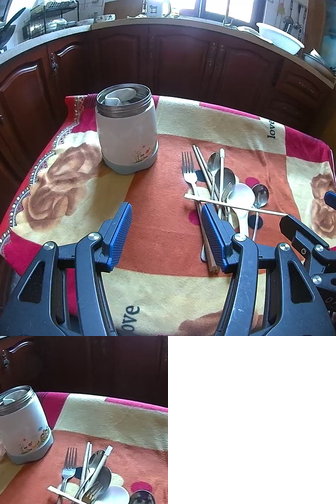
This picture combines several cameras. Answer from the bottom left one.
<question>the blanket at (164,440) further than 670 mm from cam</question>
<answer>no</answer>
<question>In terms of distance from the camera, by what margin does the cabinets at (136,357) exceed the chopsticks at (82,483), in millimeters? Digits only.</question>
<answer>654</answer>
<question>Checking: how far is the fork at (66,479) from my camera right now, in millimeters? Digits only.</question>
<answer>276</answer>
